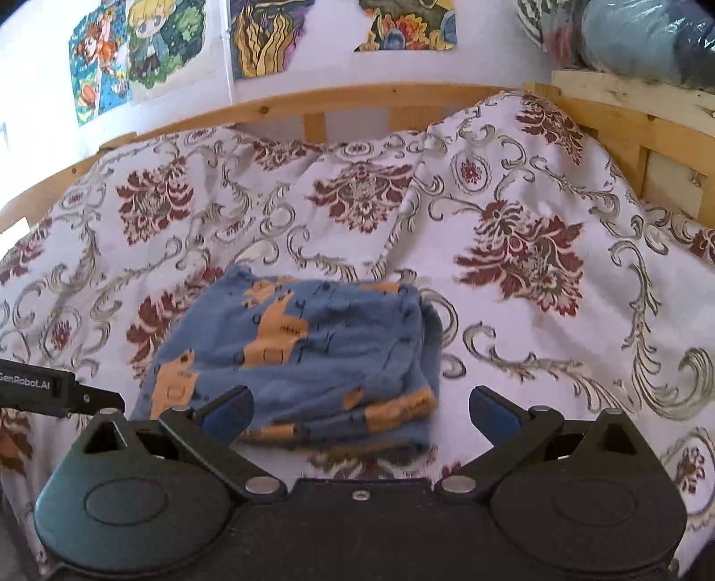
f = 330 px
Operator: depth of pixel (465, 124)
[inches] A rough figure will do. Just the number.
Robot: 19
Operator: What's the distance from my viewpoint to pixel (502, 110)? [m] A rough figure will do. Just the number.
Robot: 0.47
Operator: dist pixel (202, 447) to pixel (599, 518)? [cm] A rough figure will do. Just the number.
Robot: 8
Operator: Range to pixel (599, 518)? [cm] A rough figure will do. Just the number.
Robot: 4
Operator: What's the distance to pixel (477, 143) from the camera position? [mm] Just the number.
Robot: 452
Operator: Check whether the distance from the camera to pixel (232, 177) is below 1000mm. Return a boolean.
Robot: true
